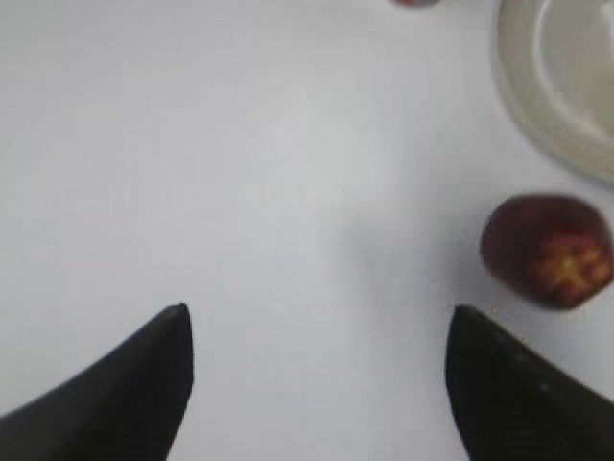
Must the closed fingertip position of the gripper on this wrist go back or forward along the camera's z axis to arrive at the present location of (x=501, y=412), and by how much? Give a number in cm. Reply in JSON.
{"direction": "back", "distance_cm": 3.1}

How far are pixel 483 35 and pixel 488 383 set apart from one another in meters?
0.293

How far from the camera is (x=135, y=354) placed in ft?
0.302

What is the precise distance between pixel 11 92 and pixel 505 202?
37.5 cm

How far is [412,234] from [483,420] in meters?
0.247

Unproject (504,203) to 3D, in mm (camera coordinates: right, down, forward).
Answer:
(137, -8, 331)

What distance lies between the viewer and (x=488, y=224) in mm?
331

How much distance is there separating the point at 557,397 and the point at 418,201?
0.266 metres

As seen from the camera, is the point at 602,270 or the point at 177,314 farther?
the point at 602,270

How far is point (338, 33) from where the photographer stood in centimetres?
33.7

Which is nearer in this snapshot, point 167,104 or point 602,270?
point 602,270

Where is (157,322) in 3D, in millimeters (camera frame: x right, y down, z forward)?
(-33, 24, 106)

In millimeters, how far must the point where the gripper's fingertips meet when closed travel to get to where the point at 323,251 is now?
227

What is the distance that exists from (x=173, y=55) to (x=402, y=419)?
1.038ft

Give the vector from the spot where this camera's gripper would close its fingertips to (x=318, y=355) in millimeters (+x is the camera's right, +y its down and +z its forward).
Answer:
(6, 73, 232)

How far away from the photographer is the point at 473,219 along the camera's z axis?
0.335 metres

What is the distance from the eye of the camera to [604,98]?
323mm

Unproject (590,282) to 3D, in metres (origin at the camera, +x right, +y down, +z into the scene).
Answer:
(0.156, 0.037, 0.263)

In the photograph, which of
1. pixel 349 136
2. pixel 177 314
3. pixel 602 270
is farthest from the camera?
pixel 349 136

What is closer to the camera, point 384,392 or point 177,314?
point 177,314

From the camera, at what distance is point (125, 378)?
0.277 feet

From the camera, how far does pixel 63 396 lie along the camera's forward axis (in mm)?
79

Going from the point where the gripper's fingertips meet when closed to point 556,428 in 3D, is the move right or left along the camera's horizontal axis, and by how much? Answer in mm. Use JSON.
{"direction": "right", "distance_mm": 34}

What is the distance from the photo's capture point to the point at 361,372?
1.149 ft

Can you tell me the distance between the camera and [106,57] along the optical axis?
0.355m

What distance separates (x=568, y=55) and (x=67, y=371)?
435 millimetres

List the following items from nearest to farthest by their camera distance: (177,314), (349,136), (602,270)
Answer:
(177,314)
(602,270)
(349,136)
